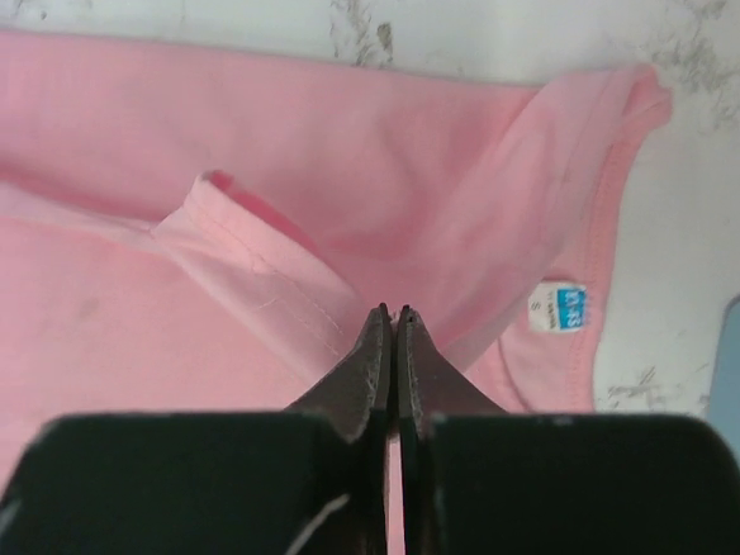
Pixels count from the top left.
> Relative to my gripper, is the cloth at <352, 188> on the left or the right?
left
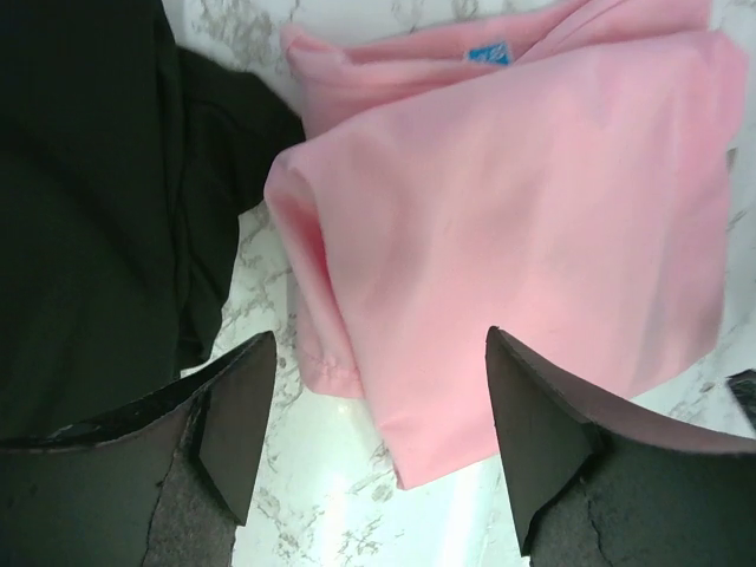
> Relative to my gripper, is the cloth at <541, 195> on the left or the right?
right
